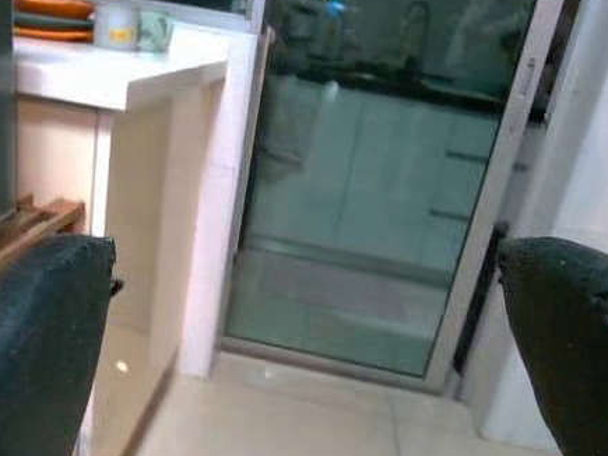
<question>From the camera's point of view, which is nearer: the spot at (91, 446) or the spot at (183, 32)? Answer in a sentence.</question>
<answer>The closer one is the spot at (91, 446).</answer>
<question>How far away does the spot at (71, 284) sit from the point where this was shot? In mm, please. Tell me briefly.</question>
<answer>Roughly 79 mm from the viewpoint.</answer>
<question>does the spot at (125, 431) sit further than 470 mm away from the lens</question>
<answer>yep</answer>
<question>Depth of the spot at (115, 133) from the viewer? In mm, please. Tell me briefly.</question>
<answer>Estimated at 686 mm.</answer>
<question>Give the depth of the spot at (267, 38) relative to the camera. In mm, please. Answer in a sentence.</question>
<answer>The depth is 1107 mm.</answer>
